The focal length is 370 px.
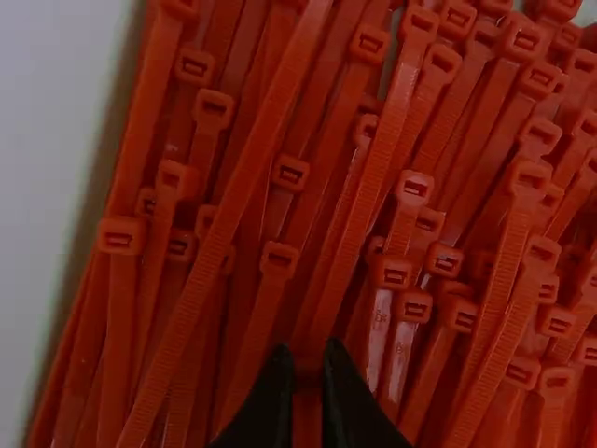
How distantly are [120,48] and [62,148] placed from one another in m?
0.029

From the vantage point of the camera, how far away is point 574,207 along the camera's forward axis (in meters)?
0.101

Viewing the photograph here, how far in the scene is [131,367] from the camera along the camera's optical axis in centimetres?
8.8

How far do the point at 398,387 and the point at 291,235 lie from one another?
0.049m

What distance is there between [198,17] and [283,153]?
38 millimetres

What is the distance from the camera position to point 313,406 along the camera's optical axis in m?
0.092

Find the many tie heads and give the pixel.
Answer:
(391, 201)

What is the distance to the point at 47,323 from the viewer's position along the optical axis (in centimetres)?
8.9

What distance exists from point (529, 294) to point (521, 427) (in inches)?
1.55

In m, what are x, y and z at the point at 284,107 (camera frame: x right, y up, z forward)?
(-0.006, 0.029, 0.089)

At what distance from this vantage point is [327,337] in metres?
0.093

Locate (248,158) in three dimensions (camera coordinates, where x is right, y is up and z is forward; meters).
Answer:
(-0.014, 0.017, 0.088)

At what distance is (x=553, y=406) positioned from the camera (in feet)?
0.318

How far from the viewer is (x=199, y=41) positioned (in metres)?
0.088

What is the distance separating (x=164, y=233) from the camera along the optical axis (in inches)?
3.39
